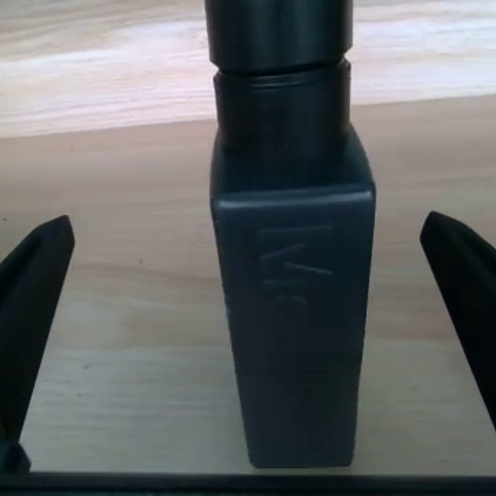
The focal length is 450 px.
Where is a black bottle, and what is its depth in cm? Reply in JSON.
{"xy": [291, 276], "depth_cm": 9.5}
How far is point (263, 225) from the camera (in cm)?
8.8
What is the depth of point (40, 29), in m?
0.382
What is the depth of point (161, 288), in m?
0.231
